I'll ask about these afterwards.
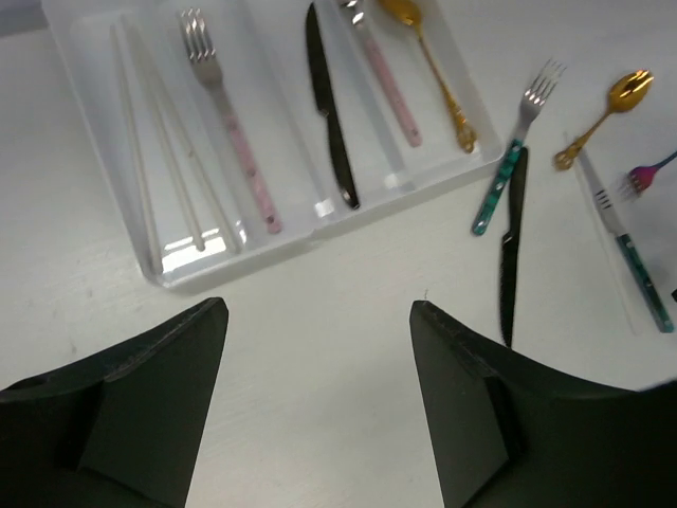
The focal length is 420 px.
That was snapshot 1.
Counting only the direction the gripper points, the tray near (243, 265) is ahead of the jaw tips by 14.2 centimetres.
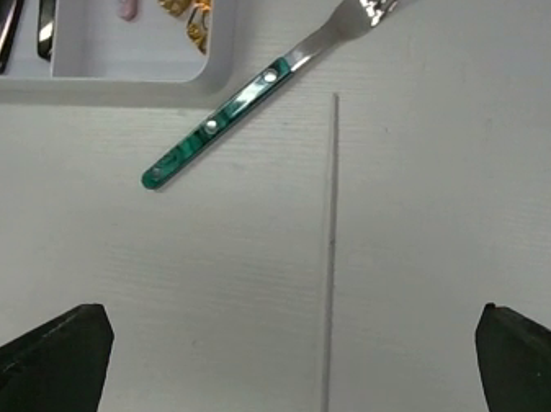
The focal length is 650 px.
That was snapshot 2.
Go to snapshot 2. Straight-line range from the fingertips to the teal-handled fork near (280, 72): 25.3 centimetres.
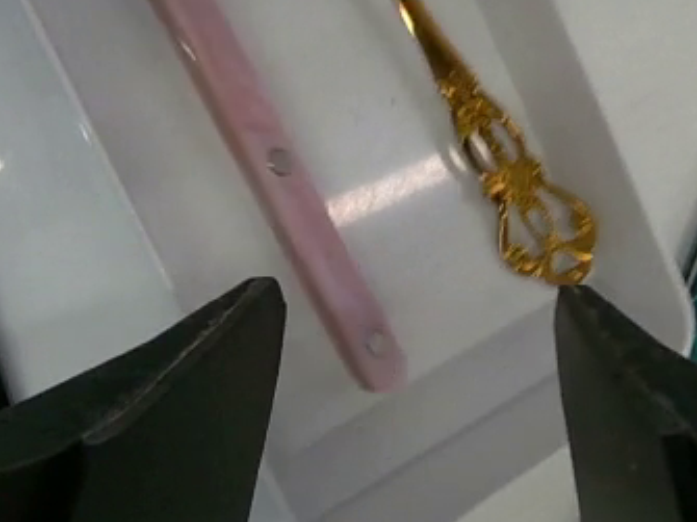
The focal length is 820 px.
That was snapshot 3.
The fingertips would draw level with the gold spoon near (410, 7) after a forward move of 7.8 centimetres.
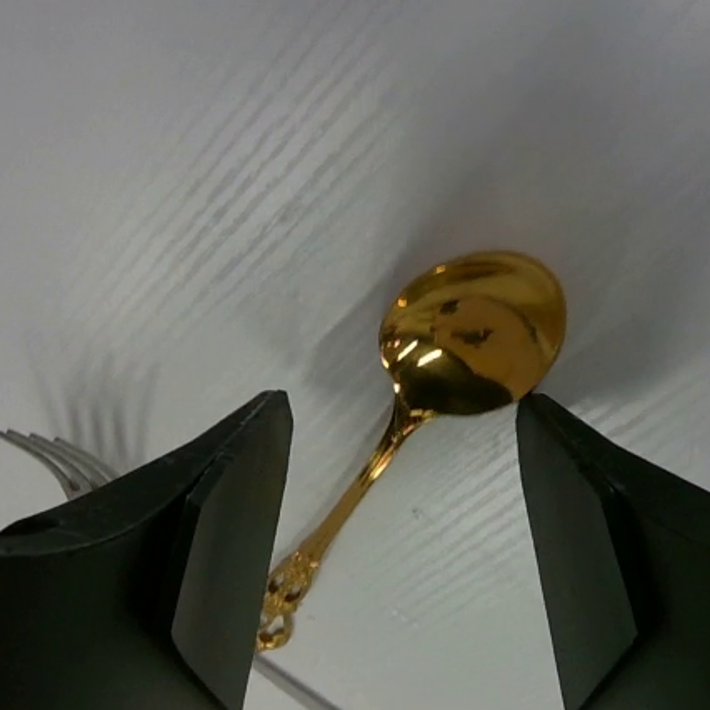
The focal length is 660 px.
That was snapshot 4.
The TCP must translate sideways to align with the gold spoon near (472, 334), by 1.5 centimetres to the right.
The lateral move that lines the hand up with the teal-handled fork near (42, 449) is 10.2 centimetres to the left.
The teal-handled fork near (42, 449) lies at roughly 18.5 centimetres from the camera.
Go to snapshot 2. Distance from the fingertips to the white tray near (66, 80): 29.1 centimetres.
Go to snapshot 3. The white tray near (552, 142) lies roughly 7.3 centimetres from the fingertips.
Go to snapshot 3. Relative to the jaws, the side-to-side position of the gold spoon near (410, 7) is 0.4 centimetres to the left.
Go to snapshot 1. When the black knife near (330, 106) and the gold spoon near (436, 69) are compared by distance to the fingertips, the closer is the black knife.
